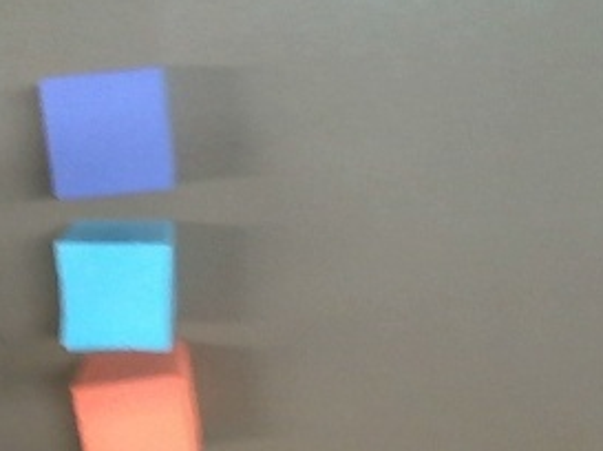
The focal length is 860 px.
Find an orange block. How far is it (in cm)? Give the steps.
Position in the image: (133, 399)
Opposite edges: (78, 423), (196, 406)
Size in pixels = √((196 − 78)² + (423 − 406)²) = 119 px
Real size ≈ 6.8 cm
Depth = focal length × real size ÷ size in pixels = 860 × 6.8 ÷ 119 = 49.1 cm
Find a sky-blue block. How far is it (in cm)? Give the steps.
Position in the image: (115, 261)
Opposite edges: (115, 222), (115, 350)
Size in pixels = 350 − 222 = 128 px
Real size ≈ 7.4 cm
Depth = focal length × real size ÷ size in pixels = 860 × 7.4 ÷ 128 = 49.7 cm
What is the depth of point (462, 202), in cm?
50.4
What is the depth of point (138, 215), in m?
0.502
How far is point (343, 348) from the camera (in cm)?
53.4
